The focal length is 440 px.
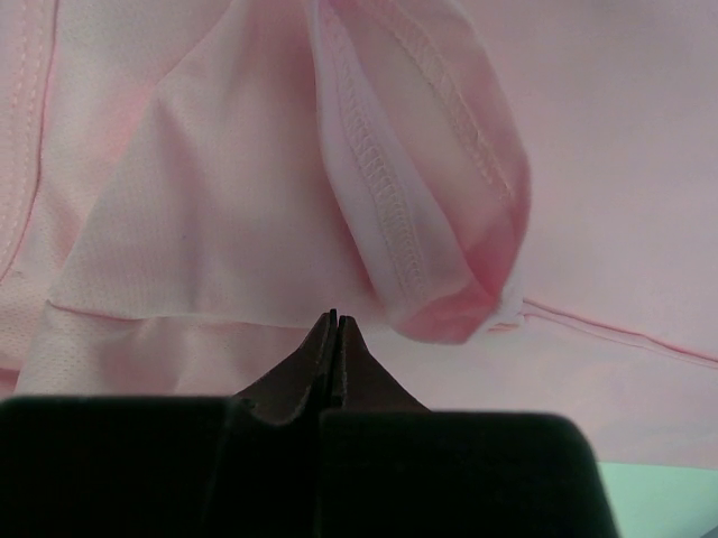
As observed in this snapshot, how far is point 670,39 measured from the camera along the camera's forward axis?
144mm

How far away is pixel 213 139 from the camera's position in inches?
5.17

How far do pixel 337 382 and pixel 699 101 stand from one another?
0.173 metres

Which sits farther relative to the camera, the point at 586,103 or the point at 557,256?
the point at 557,256

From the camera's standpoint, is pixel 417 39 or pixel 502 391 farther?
pixel 502 391

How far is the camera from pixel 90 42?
0.344ft

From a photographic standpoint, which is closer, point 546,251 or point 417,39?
point 417,39

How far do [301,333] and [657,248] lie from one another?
6.69 inches

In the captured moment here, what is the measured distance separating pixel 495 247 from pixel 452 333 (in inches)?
1.58

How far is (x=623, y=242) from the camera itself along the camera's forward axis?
0.195 meters

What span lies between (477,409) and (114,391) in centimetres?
17.7

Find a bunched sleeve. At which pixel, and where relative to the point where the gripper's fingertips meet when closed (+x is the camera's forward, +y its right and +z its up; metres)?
(439, 224), offset (0.018, 0.037, 0.036)

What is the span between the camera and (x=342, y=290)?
18.0 centimetres

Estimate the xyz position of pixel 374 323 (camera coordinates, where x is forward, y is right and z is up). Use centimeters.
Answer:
(19.5, 0.7, -2.3)

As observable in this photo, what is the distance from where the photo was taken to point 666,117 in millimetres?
162

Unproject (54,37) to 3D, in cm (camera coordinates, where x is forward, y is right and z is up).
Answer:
(10.3, -7.2, 5.5)

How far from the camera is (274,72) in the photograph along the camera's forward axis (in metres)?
0.126

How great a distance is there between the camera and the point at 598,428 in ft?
0.978
